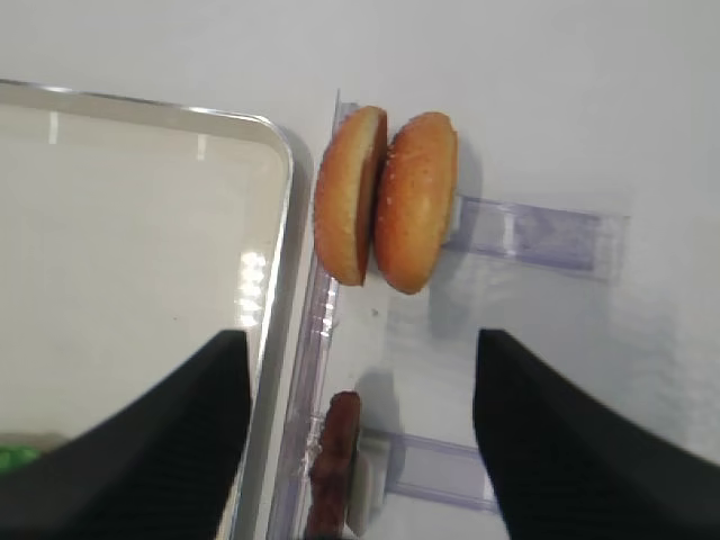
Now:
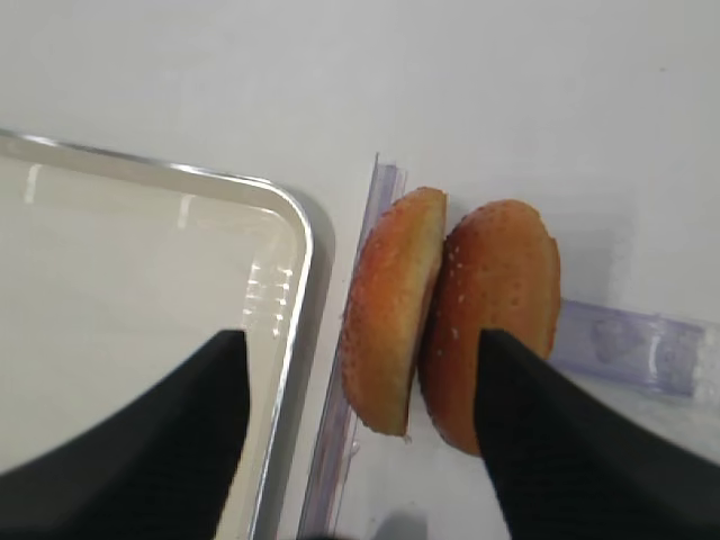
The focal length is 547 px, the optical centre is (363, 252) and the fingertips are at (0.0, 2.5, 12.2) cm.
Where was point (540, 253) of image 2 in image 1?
[445, 139]
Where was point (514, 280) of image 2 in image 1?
[426, 158]
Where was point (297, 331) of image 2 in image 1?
[285, 234]
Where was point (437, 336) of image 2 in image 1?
[378, 208]
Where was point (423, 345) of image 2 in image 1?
[371, 219]
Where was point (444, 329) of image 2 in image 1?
[383, 200]
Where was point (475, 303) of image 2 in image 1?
[400, 177]
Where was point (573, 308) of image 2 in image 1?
[497, 207]
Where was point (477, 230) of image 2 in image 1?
[405, 132]
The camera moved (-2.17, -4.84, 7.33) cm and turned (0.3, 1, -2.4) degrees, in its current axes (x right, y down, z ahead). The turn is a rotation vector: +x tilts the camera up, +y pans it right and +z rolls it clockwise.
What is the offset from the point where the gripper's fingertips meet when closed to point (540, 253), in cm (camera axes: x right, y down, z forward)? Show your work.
Same point in image 1: (445, 139)
Lens distortion: small
Corrected for the turn = (445, 139) rotated by (-0.3, -1, 2.4) degrees = (440, 146)
Shift in y = 146 - 253 = -107 px
Pixels from centre = 146 - 252 = -106 px
Depth = (focal length * move down - pixels from centre * move ahead) / shift = (547 * (-4.84) - (-106) * 7.33) / (-107) = (-2647.48 - (-776.98)) / (-107) = -1870.5 / (-107) = 17.5 cm
Right of the camera = (x - centre x) * depth / focal length = (540 - 363) * 17.5 / 547 = 5.7 cm
Down from the camera = (y - centre y) * depth / focal length = (253 - 252) * 17.5 / 547 = 0.0 cm
From the fingertips = (right, down, depth) - fingertips = (5.7, 0.0, 17.5) - (0.0, 2.5, 12.2) = (5.7, -2.5, 5.3) cm
Would closing now pinch that exact spot? no
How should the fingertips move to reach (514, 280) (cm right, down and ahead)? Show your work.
Same point in image 1: (426, 158)
Lens distortion: small
Corrected for the turn = (426, 158) rotated by (-0.3, -1, 2.4) degrees = (420, 164)
Shift in y = 164 - 280 = -116 px
Pixels from centre = 164 - 252 = -88 px
Depth = (focal length * move down - pixels from centre * move ahead) / shift = (547 * (-4.84) - (-88) * 7.33) / (-116) = (-2647.48 - (-645.04)) / (-116) = -2002.44 / (-116) = 17.3 cm
Right of the camera = (x - centre x) * depth / focal length = (514 - 363) * 17.3 / 547 = 4.8 cm
Down from the camera = (y - centre y) * depth / focal length = (280 - 252) * 17.3 / 547 = 0.9 cm
From the fingertips = (right, down, depth) - fingertips = (4.8, 0.9, 17.3) - (0.0, 2.5, 12.2) = (4.8, -1.6, 5.1) cm
Would closing now pinch that exact spot? no
